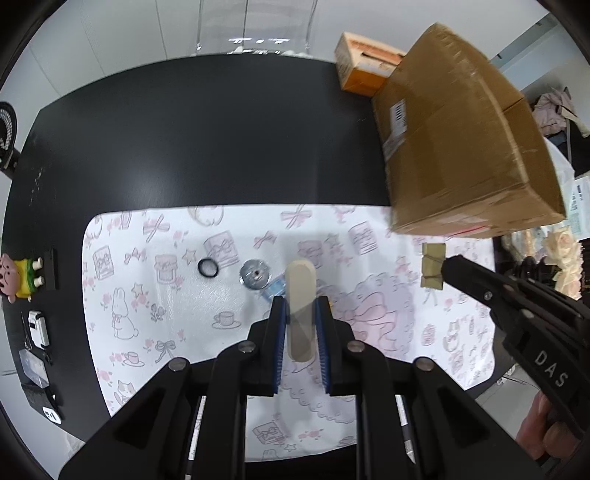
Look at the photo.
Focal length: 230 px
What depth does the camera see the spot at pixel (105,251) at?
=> Around 22.1 cm.
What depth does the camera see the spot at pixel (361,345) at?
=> Around 7.7 cm.
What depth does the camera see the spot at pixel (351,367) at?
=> Around 7.0 cm.
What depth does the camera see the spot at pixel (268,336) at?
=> Around 8.4 cm.
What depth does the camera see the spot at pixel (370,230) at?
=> Around 29.6 cm.
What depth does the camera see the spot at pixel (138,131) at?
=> Around 25.2 cm.
